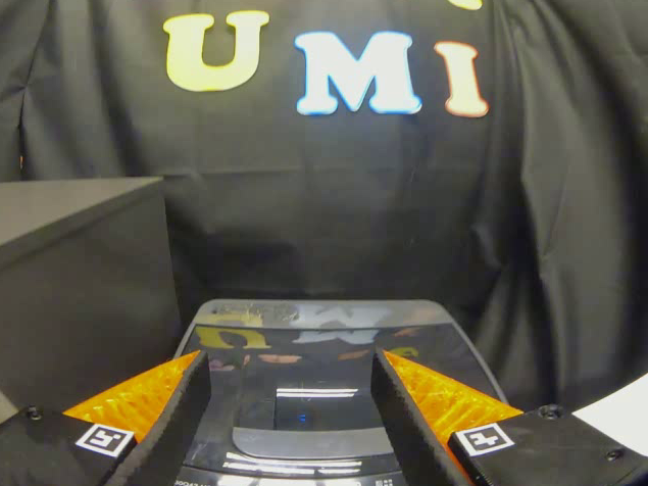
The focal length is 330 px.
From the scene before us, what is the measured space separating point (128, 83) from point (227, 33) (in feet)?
1.11

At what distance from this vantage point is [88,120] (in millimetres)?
702

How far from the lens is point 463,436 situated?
2.89 inches

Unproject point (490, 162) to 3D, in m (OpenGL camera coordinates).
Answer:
(0.533, 0.278, -0.918)

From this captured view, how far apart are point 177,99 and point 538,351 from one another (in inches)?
53.61

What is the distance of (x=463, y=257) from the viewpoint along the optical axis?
3.459 ft

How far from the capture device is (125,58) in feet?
2.20

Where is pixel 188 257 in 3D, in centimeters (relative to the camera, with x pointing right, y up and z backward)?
(-39.4, -5.5, -90.4)

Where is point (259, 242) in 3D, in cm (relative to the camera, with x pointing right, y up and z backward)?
(-18.0, 0.1, -91.6)

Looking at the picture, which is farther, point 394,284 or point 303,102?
point 394,284

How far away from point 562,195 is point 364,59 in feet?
2.31

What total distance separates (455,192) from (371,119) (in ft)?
1.17

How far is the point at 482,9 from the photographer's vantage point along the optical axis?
74.3 cm

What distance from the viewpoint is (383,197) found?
36.22 inches

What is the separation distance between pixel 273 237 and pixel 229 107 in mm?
439

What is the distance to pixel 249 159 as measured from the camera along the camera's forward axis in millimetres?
854

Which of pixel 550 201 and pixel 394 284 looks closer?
pixel 550 201

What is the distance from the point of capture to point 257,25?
746 millimetres

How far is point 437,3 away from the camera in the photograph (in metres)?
0.74

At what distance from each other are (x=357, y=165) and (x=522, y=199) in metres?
0.50
